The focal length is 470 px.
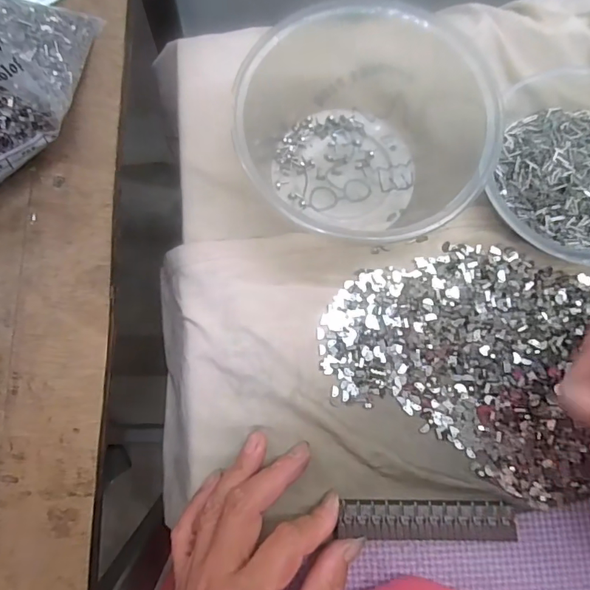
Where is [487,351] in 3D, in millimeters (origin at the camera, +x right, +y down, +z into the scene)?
(111, 32, 290)

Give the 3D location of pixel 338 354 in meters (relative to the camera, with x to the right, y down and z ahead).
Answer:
(0.026, 0.036, 0.295)

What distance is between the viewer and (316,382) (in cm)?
29.3

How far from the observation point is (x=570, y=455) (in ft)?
0.96

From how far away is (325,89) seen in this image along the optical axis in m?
0.33

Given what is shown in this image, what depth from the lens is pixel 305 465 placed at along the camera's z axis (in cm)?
27.6

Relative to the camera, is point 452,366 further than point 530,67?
No

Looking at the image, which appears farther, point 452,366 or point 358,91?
point 358,91

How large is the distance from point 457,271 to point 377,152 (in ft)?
0.32

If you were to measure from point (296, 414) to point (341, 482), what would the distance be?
1.78 inches

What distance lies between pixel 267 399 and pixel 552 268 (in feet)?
0.64

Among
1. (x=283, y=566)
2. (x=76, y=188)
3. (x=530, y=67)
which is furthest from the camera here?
(x=530, y=67)

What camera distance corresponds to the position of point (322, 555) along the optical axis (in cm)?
26.7

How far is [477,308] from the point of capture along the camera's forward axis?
296 millimetres

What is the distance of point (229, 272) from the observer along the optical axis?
29.8 cm

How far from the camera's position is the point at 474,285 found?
30.1 cm

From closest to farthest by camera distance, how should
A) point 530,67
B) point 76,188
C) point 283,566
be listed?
point 283,566, point 76,188, point 530,67

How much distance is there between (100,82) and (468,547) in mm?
358

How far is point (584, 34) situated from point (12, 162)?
0.38 m

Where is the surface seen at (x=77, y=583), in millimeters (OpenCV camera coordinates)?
(-112, 147, 244)

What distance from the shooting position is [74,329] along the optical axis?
260 millimetres

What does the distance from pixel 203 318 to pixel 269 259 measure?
5.8 centimetres

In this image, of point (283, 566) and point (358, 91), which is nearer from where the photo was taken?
point (283, 566)
